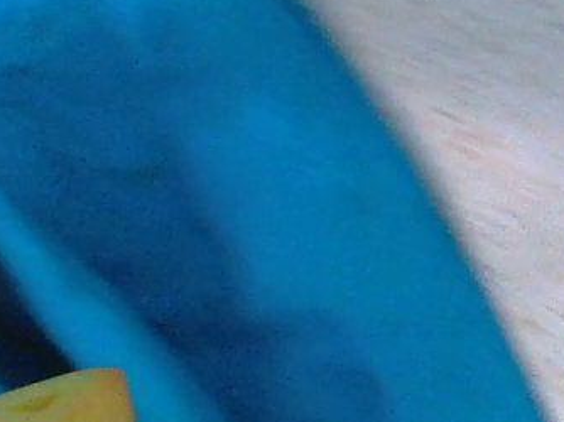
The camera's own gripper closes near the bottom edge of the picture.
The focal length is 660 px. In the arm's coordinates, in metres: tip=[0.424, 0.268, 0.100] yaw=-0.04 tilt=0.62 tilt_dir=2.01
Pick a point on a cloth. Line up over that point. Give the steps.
Cloth: at (146, 179)
Where the gripper would land: (480, 314)
Offset right in the picture: about -0.102 m
Offset up in the picture: about 0.037 m
Picture right, in the arm's axes = (cos(yaw), sin(yaw)) = (cos(-0.04), sin(-0.04)) = (0.999, -0.040)
Picture up, in the arm's axes = (-sin(yaw), cos(yaw)) = (0.040, 0.999)
Move = offset right * picture right + offset up * picture up = -0.102 * (0.999, -0.040) + 0.037 * (0.040, 0.999) = (-0.100, 0.041) m
New position = tip + move = (0.424, 0.268) + (-0.100, 0.041) = (0.324, 0.309) m
Length of the move = sqrt((-0.100)^2 + 0.041^2) = 0.108 m
Lined up already (within 0.02 m)? 0.108 >= 0.02, so no
